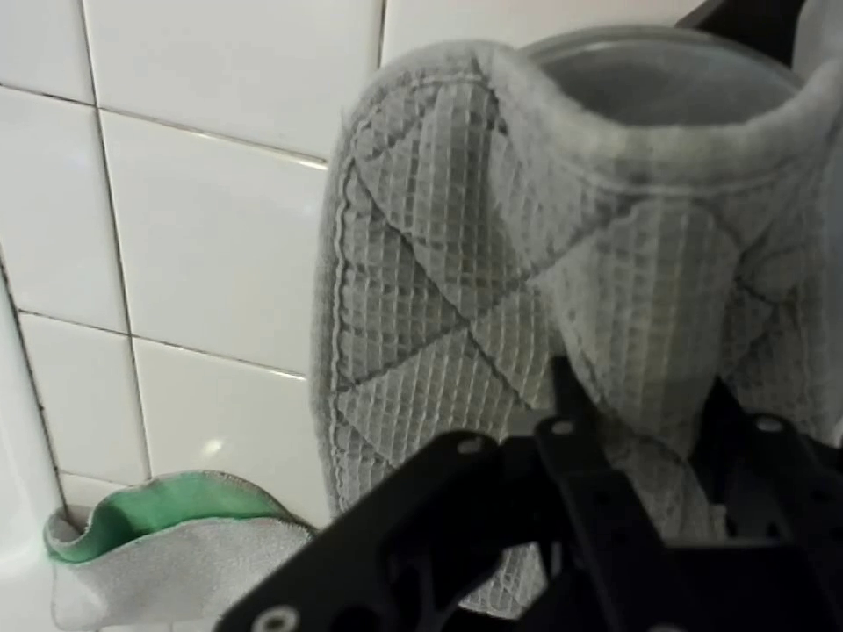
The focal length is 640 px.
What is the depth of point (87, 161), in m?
0.268
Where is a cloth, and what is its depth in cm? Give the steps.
Pixel: (190, 534)
Edge pixels: (52, 561), (310, 533)
Span in pixels = sqrt((310 - 52)^2 + (561 - 533)^2) = 260 px
Actual span: about 15.0 cm
Distance = focal length * actual span / span in pixels = 640 * 15.0 / 260 = 36.9 cm
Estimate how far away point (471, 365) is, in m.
0.167
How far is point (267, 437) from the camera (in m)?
0.339
